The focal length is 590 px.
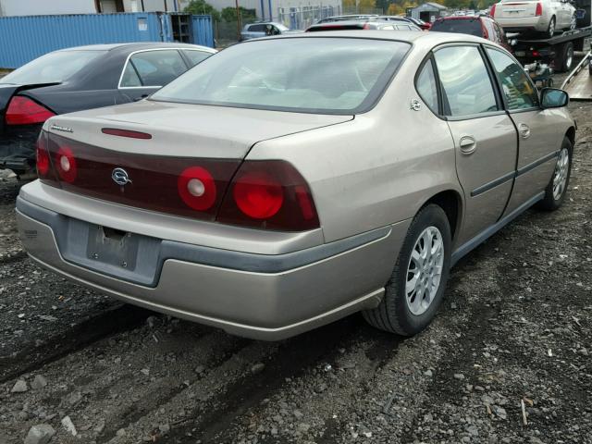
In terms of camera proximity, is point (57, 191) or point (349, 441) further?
point (57, 191)

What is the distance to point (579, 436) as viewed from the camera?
7.87 feet

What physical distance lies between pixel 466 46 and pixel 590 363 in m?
2.01

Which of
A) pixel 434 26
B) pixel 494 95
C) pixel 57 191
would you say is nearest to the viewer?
pixel 57 191

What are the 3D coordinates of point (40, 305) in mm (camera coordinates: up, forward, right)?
(-503, 3568, -1536)

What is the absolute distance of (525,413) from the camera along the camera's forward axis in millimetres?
2537

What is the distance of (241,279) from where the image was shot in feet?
7.35

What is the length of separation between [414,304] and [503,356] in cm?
50

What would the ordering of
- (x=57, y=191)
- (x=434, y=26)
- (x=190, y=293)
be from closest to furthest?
(x=190, y=293) → (x=57, y=191) → (x=434, y=26)

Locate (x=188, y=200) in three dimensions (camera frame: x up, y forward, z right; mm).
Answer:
(87, 2387, -433)

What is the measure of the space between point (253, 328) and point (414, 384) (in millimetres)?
898

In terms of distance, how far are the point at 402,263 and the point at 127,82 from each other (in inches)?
168

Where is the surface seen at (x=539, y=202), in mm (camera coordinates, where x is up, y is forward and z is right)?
(172, 5148, 2112)

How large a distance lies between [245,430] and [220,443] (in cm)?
12

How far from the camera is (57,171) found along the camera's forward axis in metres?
2.87

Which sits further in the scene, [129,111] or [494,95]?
[494,95]

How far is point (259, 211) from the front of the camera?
2.28m

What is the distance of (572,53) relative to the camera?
18.9 meters

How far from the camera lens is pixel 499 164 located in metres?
3.65

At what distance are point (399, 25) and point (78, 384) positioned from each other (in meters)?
13.0

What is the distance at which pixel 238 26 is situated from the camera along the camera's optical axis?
3962cm

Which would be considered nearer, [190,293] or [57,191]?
[190,293]

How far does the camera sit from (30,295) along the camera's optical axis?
372 cm
